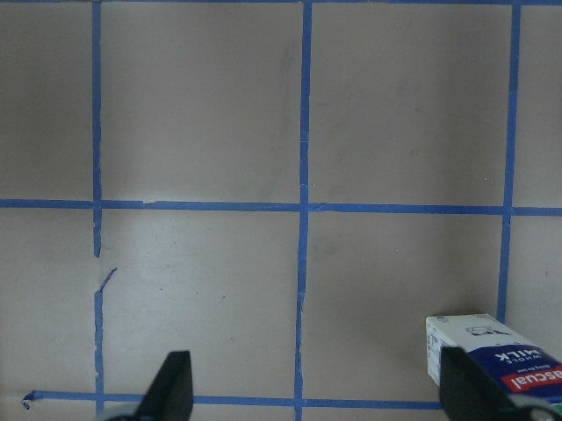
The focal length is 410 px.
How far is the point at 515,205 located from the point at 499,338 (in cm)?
16.4

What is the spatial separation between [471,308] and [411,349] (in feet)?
0.28

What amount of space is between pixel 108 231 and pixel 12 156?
0.470 feet

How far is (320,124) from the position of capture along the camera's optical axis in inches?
18.59

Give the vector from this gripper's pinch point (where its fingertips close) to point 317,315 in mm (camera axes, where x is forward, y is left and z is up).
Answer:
(328, -30, -68)

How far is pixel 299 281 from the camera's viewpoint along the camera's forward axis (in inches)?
19.13

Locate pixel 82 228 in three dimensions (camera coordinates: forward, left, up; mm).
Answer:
(486, 238, -21)

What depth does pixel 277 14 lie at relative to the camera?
18.26 inches

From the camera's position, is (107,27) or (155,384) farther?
(107,27)

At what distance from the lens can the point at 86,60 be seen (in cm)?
47.2

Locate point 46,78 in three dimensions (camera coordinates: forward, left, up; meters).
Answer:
(0.474, 0.276, 0.154)

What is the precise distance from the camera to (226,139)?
47.5 centimetres

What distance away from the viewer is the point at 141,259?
487 mm

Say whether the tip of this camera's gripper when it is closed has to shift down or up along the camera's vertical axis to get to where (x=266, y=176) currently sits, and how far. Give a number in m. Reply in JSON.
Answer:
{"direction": "up", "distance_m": 0.097}

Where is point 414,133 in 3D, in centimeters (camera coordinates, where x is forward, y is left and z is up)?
(47.1, -15.2, 8.9)

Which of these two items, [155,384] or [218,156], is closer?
[155,384]

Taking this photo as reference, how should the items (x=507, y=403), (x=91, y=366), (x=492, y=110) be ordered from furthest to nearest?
(x=91, y=366) → (x=492, y=110) → (x=507, y=403)

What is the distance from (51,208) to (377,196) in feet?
1.26

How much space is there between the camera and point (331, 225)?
0.48 m

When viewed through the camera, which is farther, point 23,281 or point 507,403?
point 23,281

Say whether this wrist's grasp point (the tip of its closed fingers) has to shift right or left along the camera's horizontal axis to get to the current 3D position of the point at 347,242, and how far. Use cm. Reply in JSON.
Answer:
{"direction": "right", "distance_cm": 6.4}

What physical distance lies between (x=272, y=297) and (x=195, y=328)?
10.1 cm

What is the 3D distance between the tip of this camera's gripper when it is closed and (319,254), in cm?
32.5

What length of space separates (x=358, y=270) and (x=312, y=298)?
65 mm

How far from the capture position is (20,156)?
481mm

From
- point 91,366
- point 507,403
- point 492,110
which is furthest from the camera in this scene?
point 91,366

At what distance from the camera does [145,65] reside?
0.47m
